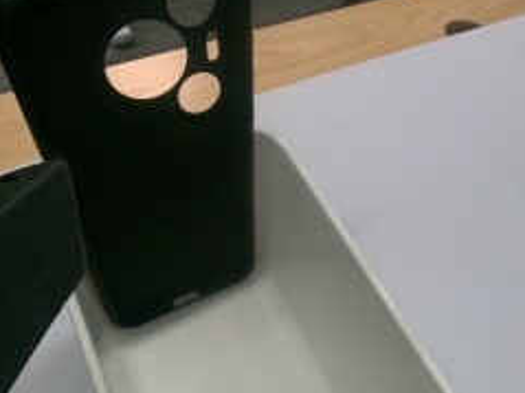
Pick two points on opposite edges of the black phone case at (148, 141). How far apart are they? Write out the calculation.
Real span: about 7.6 cm
Edge pixels: (44, 157), (251, 126)
Span in the image = sqrt((251 - 44)^2 + (157 - 126)^2) = 209 px
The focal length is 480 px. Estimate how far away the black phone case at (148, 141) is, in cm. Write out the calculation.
Depth = focal length * real span / span in the image = 480 * 7.6 / 209 = 17.5 cm
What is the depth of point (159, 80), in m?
0.384
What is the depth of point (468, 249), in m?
0.294
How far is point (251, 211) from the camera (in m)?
0.226
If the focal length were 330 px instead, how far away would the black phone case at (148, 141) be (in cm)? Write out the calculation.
Depth = focal length * real span / span in the image = 330 * 7.6 / 209 = 12.0 cm
